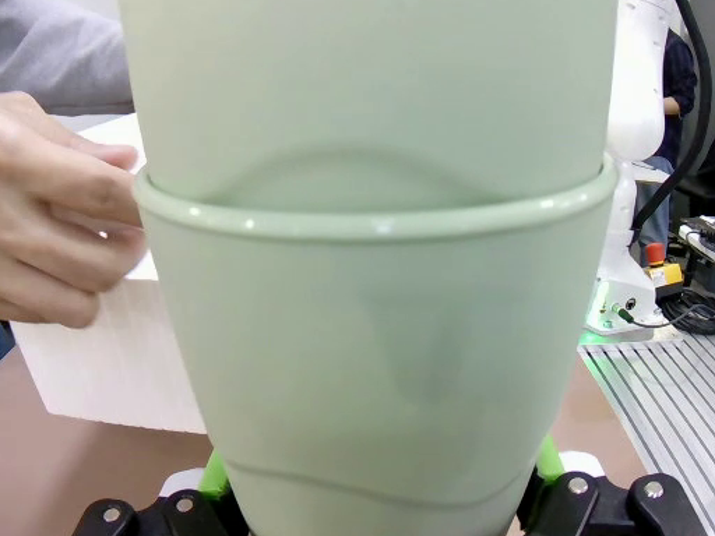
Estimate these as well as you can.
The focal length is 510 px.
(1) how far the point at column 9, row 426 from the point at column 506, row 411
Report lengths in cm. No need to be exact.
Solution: 44 cm
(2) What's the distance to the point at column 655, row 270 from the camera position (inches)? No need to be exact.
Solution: 35 in
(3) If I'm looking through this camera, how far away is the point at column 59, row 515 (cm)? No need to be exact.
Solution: 28 cm
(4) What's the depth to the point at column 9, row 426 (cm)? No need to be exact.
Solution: 35 cm
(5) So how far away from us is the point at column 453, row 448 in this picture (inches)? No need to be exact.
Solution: 3 in
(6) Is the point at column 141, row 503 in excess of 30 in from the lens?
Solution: no
